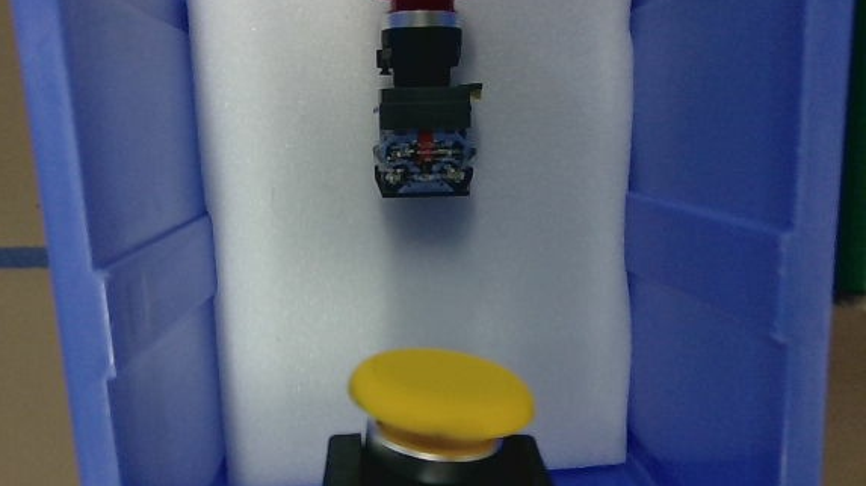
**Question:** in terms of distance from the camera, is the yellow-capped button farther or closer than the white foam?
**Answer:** closer

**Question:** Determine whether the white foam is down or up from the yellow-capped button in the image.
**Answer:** up

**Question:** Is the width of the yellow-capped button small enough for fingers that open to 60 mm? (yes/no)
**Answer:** yes

